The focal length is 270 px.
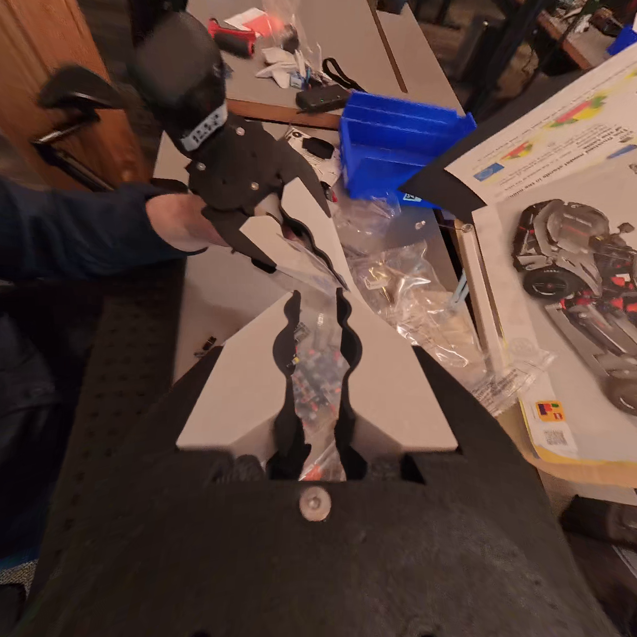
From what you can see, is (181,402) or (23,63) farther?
(23,63)

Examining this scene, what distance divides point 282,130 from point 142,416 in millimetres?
647

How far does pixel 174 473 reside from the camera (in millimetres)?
57

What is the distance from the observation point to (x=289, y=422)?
75mm

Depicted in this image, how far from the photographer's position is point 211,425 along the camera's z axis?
0.220 feet

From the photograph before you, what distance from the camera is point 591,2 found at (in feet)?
4.525

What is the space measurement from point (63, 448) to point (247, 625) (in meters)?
0.465

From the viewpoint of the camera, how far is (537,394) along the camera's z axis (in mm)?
236

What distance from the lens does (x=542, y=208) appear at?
0.924 ft

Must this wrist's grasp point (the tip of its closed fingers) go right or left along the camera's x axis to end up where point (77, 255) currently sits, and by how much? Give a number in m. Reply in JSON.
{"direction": "left", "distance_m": 0.307}

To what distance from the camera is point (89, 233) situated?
323 mm

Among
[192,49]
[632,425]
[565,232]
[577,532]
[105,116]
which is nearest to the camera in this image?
[192,49]

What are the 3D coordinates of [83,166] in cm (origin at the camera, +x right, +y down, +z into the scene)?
(-40.3, -26.0, 45.9)

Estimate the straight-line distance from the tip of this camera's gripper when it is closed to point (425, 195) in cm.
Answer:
37.2

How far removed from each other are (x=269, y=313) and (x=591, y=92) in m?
0.519

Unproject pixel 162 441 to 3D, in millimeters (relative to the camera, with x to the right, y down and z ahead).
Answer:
(-37, 29, 64)

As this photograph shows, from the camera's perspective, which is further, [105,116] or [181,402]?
[105,116]

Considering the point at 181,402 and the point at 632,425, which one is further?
the point at 632,425

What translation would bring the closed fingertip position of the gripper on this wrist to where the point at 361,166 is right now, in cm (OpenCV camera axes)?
(7.9, -26.6, 34.1)

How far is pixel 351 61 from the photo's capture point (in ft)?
2.523

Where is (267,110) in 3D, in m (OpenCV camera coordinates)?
(-0.117, -0.479, 0.616)

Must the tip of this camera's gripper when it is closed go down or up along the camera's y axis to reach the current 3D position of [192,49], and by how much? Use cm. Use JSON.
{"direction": "up", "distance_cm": 11.0}

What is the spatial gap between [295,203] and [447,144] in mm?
659

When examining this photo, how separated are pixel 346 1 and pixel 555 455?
1.443 m

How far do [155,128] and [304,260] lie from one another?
1.980 m

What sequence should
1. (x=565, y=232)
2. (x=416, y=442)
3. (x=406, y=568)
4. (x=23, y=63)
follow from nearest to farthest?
1. (x=406, y=568)
2. (x=416, y=442)
3. (x=565, y=232)
4. (x=23, y=63)

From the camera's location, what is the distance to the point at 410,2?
9.925ft
